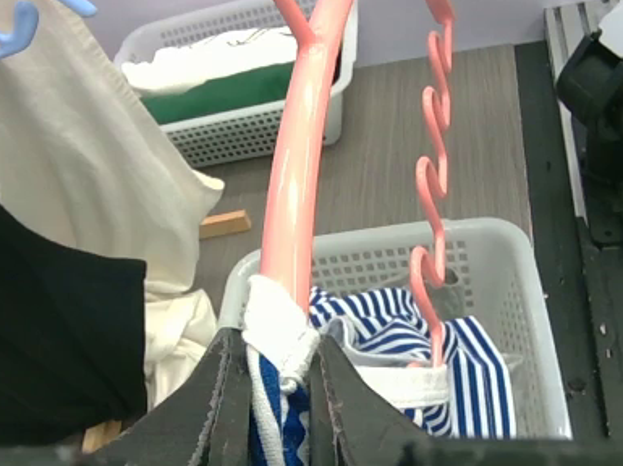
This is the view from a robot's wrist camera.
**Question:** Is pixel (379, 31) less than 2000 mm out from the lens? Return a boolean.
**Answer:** True

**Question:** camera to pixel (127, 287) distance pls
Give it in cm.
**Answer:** 47.0 cm.

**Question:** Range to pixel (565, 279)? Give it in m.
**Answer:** 0.614 m.

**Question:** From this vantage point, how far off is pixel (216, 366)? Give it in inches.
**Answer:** 4.5 in.

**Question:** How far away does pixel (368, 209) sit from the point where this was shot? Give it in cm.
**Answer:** 73.6 cm.

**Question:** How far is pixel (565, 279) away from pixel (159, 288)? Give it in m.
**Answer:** 0.393 m.

